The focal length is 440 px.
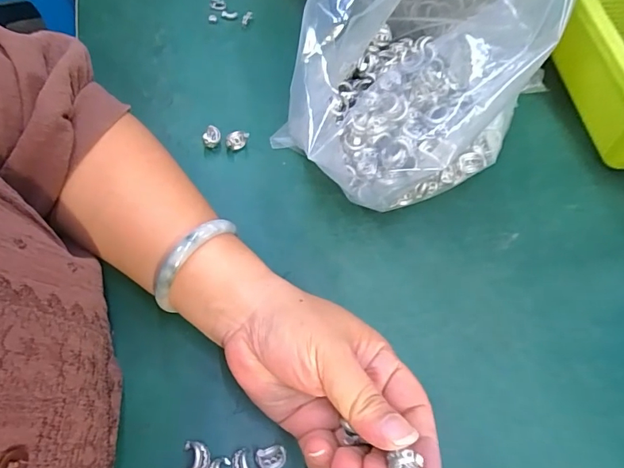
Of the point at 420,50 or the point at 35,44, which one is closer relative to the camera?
the point at 35,44

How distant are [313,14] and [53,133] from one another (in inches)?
6.05

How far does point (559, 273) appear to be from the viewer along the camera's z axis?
34.9 centimetres

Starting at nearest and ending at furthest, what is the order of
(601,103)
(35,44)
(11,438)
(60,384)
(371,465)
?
(11,438)
(60,384)
(371,465)
(35,44)
(601,103)

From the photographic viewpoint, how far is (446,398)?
295 mm

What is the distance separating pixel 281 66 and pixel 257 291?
0.812 ft

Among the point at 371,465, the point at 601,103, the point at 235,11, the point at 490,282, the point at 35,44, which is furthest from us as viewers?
the point at 235,11

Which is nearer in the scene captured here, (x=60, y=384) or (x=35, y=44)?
(x=60, y=384)

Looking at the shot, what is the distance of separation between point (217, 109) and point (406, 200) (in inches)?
6.99

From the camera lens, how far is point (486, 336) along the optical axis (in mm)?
317

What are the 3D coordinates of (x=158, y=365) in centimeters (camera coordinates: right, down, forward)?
(-10.1, 8.6, 27.2)

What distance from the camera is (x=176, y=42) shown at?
1.341 feet

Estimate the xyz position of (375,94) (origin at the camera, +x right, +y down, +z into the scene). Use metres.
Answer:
(0.040, -0.096, 0.320)

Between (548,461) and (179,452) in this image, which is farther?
(548,461)

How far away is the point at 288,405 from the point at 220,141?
216 millimetres

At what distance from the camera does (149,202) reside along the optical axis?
0.826ft

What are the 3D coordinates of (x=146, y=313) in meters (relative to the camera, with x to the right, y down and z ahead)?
(-0.112, 0.053, 0.279)

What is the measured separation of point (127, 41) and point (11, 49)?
19.1 cm

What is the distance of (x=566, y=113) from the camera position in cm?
42.2

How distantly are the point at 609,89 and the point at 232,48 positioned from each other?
0.983 ft

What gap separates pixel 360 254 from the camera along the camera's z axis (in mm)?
332

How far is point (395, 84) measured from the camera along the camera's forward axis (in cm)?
33.2

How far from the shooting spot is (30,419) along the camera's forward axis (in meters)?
0.16
